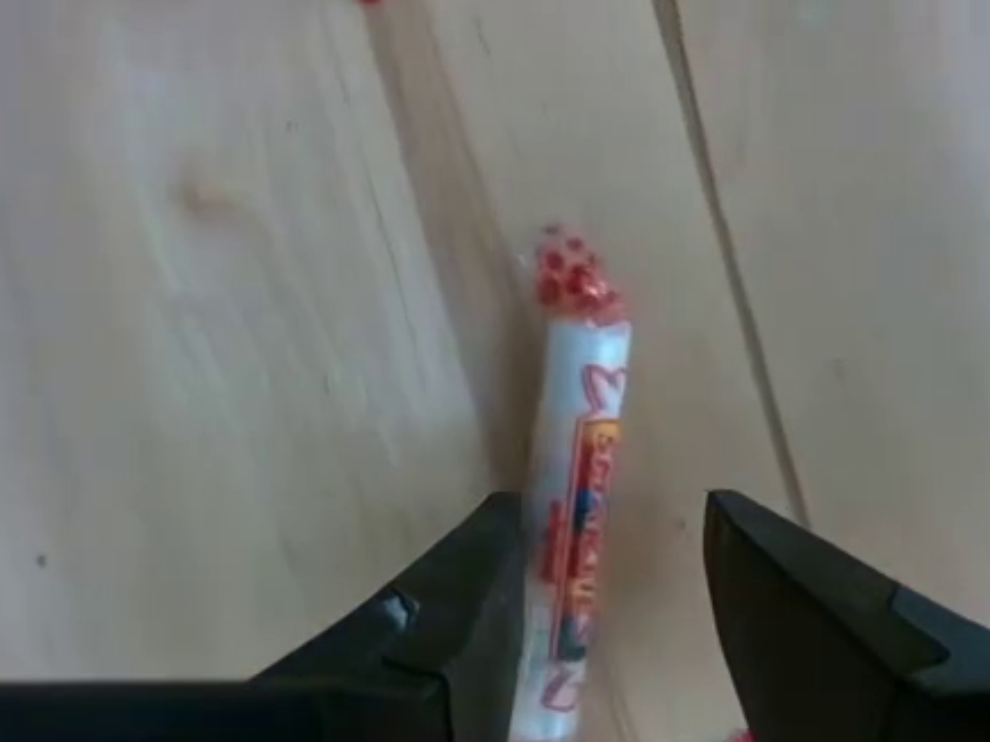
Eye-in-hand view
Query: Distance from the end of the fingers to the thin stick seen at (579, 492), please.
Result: 10 mm
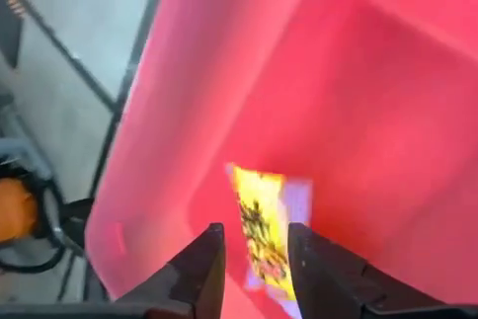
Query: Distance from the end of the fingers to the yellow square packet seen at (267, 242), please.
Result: 44 mm
